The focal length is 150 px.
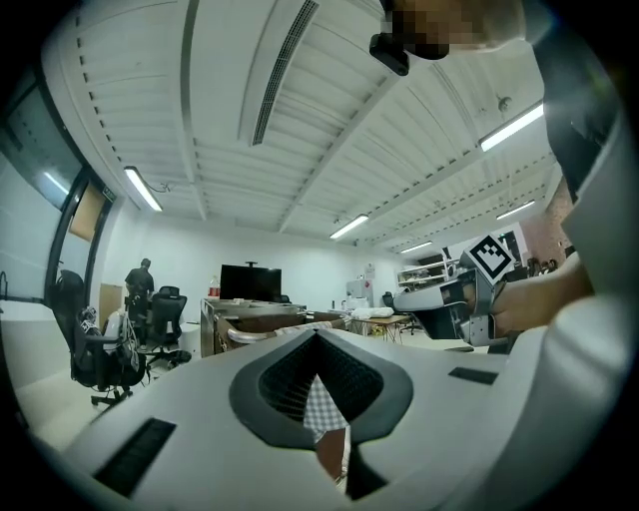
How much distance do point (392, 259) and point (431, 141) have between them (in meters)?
4.860

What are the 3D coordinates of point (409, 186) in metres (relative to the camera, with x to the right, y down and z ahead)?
(1.722, -1.252, 2.429)

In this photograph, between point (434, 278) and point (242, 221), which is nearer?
point (242, 221)

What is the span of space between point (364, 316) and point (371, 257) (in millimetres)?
3206

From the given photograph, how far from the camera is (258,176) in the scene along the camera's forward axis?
217.6 cm

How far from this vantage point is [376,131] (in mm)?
1475

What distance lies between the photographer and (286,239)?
152.20 inches

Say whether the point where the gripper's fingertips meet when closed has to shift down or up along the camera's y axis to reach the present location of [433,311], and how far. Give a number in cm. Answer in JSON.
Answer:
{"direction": "down", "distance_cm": 2.7}

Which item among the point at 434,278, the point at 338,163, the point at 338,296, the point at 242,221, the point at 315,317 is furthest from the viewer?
the point at 434,278

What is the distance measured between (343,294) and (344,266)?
84.5 cm

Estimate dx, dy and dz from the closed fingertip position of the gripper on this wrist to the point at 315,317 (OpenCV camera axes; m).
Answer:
(-0.021, 0.252, 0.564)

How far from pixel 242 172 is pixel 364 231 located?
11.584ft

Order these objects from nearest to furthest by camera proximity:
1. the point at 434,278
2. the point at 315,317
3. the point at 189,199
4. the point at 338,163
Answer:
1. the point at 315,317
2. the point at 338,163
3. the point at 189,199
4. the point at 434,278

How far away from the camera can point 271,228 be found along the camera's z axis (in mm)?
3785

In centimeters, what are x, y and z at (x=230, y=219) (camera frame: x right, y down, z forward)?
(-209.6, -81.3, 327.5)

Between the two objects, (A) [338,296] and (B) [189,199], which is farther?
(A) [338,296]

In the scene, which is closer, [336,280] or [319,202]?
[319,202]

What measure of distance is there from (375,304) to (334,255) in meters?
2.216

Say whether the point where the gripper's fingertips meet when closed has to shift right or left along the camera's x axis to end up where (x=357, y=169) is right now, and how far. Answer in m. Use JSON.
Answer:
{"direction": "right", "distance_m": 0.614}

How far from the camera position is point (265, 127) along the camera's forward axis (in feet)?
3.916

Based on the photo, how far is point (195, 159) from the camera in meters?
1.593

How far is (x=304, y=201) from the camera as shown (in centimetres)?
258.7

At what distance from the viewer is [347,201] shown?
2954mm

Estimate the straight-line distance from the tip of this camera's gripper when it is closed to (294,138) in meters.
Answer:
2.099

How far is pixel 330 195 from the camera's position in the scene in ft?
9.020

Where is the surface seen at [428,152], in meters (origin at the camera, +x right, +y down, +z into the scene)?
(1.627, -1.479, 1.665)

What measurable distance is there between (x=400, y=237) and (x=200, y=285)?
590.1 cm
